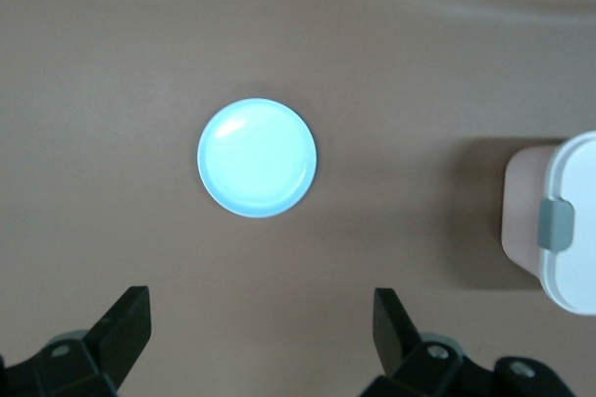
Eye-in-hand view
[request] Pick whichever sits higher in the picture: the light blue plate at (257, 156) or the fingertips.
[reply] the light blue plate at (257, 156)
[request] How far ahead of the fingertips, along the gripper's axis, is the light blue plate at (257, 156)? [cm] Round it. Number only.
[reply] 45
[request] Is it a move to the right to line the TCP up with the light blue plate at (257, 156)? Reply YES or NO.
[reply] NO
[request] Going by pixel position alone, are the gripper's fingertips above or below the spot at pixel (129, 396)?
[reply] above
